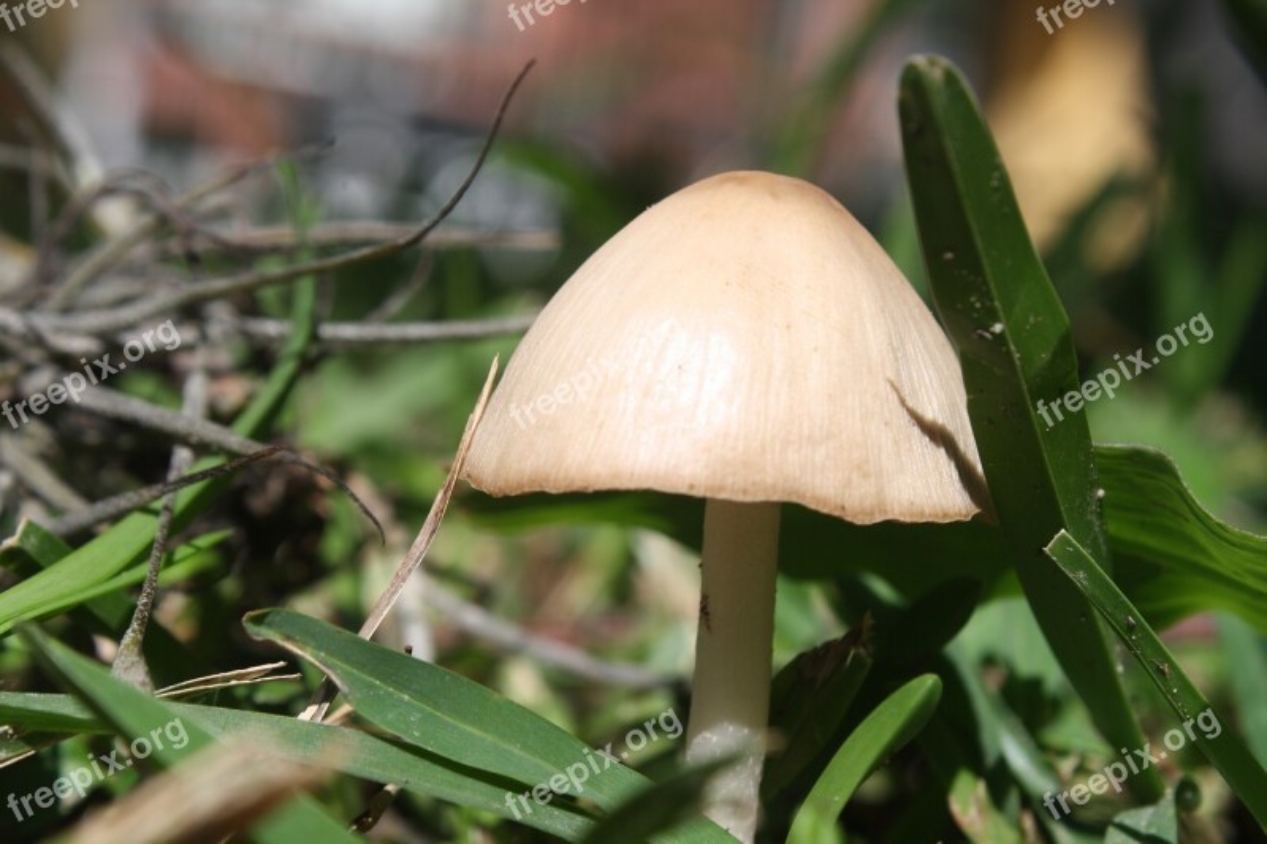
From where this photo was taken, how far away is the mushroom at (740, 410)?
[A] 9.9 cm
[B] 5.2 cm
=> A
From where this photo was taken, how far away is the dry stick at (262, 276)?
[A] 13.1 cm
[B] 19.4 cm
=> A
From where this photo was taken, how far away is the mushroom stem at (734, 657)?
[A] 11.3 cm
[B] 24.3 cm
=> A
